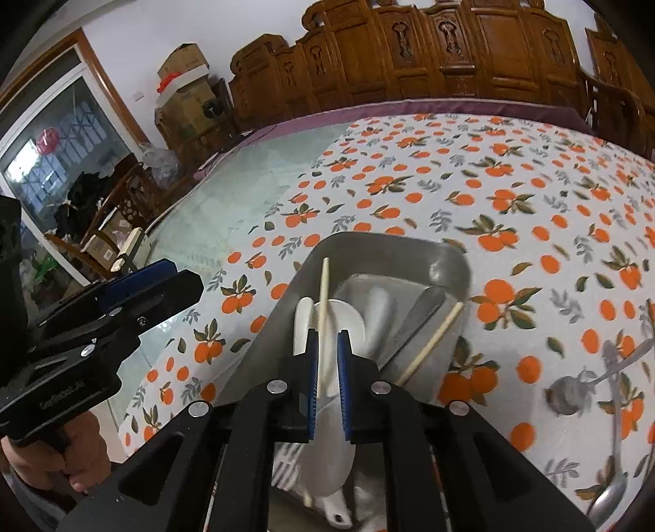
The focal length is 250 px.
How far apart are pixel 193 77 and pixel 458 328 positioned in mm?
2103

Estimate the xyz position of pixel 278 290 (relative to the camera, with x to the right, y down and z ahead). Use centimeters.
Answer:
(-5.1, 1.6, 26.8)

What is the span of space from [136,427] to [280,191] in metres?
0.443

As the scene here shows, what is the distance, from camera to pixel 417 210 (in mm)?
266

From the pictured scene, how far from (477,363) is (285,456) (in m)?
0.156

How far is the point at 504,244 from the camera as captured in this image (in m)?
0.194

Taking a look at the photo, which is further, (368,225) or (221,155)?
(221,155)

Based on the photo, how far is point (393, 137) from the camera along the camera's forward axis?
40.9 centimetres

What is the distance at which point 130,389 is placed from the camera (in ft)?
0.864

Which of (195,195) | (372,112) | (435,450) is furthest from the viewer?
(372,112)

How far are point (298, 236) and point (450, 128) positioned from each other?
354 millimetres

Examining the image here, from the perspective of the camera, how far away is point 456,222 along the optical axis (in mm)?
234

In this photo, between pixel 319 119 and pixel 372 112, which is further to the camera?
pixel 319 119

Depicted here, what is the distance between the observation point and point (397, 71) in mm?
838

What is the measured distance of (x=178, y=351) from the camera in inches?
10.61

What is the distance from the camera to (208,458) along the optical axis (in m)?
0.053

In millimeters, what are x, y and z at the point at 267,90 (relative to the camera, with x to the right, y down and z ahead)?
(-383, -1207, 1279)

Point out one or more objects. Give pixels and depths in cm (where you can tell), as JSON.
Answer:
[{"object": "steel tray", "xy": [389, 242], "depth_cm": 18.6}, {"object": "white spoon", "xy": [328, 446]}]
